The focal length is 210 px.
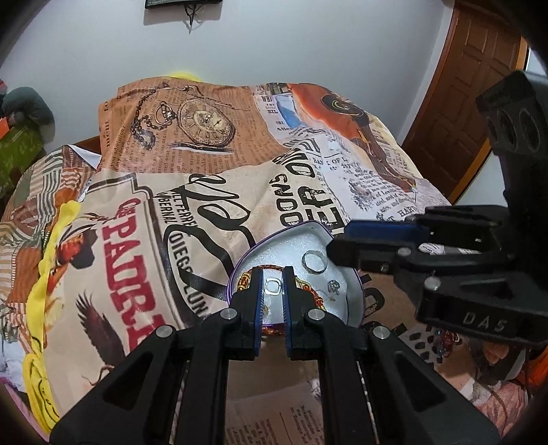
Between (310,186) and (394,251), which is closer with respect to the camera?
(394,251)

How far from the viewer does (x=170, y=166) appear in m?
0.31

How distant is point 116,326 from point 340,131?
0.58 m

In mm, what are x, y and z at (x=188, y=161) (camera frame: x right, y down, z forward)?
(-145, -100, 324)

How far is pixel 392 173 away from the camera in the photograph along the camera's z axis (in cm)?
40.5

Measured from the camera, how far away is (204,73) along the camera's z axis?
3.063 feet

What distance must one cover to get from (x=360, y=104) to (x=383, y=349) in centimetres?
183.4

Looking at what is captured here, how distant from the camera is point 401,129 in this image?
178.2 centimetres

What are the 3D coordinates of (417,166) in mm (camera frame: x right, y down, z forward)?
(1418, -536, 1689)

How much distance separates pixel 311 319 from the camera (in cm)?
7.5

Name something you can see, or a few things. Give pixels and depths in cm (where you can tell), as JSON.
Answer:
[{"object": "red-and-gold bracelet", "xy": [315, 296]}, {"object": "small silver ring", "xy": [273, 286]}, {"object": "plain band", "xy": [314, 263]}, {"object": "small earring", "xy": [334, 285], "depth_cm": 15.5}, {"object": "printed bedspread", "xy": [144, 246], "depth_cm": 15.1}, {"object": "jewelry tin", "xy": [319, 228], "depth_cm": 17.6}]

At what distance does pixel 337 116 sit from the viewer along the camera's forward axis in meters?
0.53

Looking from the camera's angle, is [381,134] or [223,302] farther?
[381,134]

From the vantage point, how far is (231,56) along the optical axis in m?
0.90

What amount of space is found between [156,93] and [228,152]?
0.20 meters

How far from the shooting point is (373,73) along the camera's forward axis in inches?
47.94

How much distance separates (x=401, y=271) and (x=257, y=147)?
1.275ft

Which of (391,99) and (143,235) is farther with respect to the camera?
(391,99)
